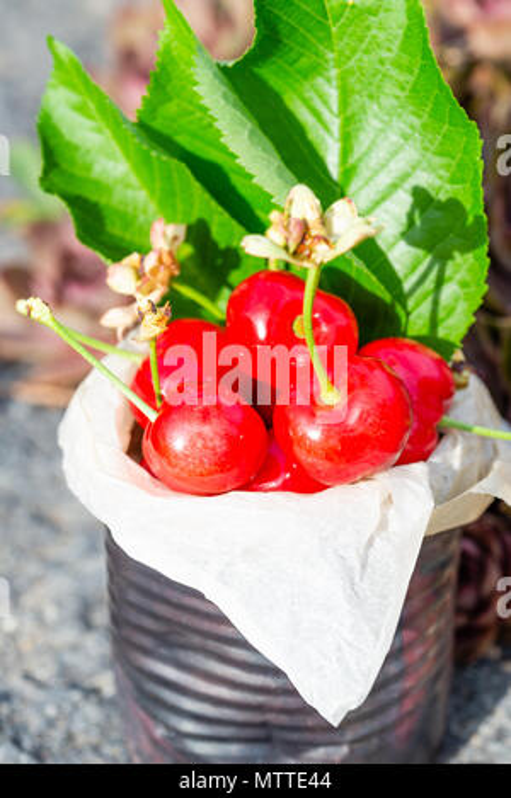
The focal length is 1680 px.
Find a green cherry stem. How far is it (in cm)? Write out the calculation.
Pixel: (309, 337)
Opposite edges: (310, 264), (326, 404)
Size in pixels = √((326 - 310)² + (404 - 264)²) = 141 px
Real size ≈ 2.5 cm
Depth = focal length × real size / size in pixels = 1680 × 2.5 / 141 = 29.8 cm
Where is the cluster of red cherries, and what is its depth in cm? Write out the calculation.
Pixel: (292, 427)
Opposite edges: (138, 417), (452, 387)
Size in pixels = √((452 - 138)² + (417 - 387)²) = 315 px
Real size ≈ 5.7 cm
Depth = focal length × real size / size in pixels = 1680 × 5.7 / 315 = 30.4 cm
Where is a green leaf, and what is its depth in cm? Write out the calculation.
Pixel: (125, 177)
Opposite edges: (46, 92), (223, 283)
Size in pixels = √((223 - 46)² + (283 - 92)²) = 260 px
Real size ≈ 5.2 cm
Depth = focal length × real size / size in pixels = 1680 × 5.2 / 260 = 33.6 cm
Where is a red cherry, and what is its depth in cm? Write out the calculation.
Pixel: (350, 427)
Opposite edges: (293, 456), (406, 395)
Size in pixels = √((406 - 293)² + (456 - 395)²) = 128 px
Real size ≈ 2.3 cm
Depth = focal length × real size / size in pixels = 1680 × 2.3 / 128 = 30.2 cm
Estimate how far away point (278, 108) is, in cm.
33.0
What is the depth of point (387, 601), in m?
0.305
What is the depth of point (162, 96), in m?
0.328
